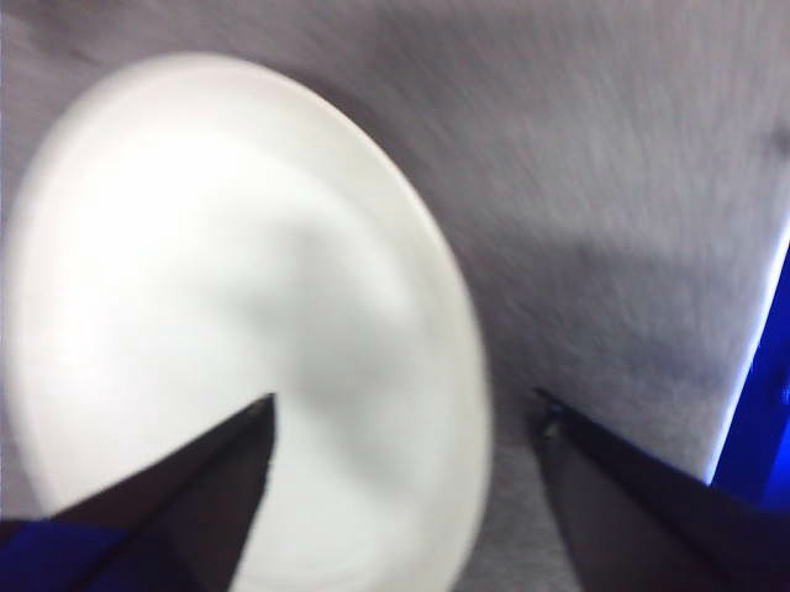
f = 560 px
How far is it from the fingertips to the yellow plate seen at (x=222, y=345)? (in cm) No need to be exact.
10 cm
